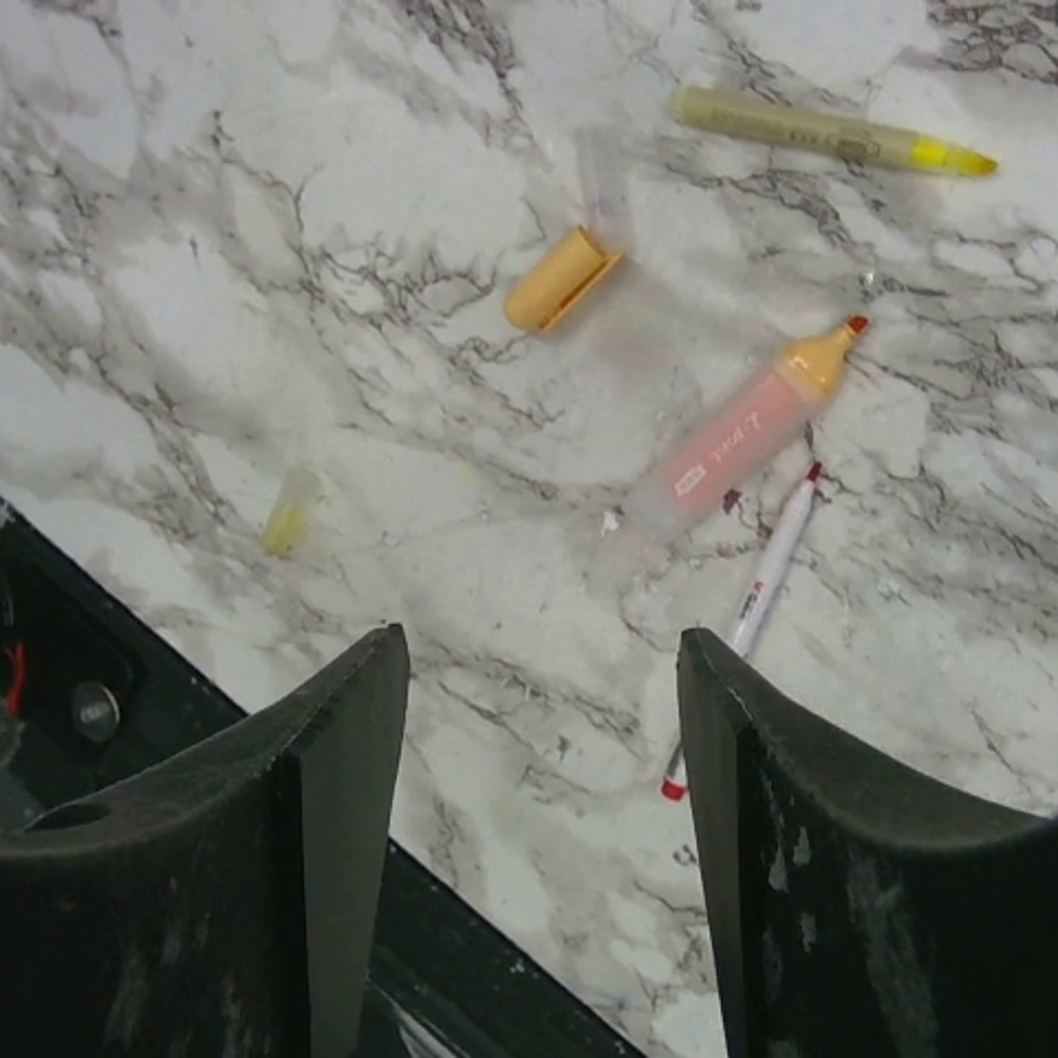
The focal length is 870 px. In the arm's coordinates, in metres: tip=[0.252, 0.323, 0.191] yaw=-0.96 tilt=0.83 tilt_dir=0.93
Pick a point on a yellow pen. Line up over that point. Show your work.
Yellow pen: pixel (706, 109)
Where the gripper would land: (719, 544)
Offset right in the image ~ -0.001 m
Offset up in the image ~ 0.147 m
Image right, in the arm's axes = (cos(yaw), sin(yaw)) = (cos(-0.96), sin(-0.96)) = (0.574, -0.819)
Image up, in the arm's axes = (-sin(yaw), cos(yaw)) = (0.819, 0.574)
Move = offset right * image right + offset up * image up = -0.001 * (0.574, -0.819) + 0.147 * (0.819, 0.574) = (0.120, 0.085) m
New position = tip + move = (0.252, 0.323) + (0.120, 0.085) = (0.372, 0.408) m
Distance to move = sqrt(0.120**2 + 0.085**2) = 0.147 m
Lined up before moving (within 0.02 m)? 0.147 >= 0.02, so no
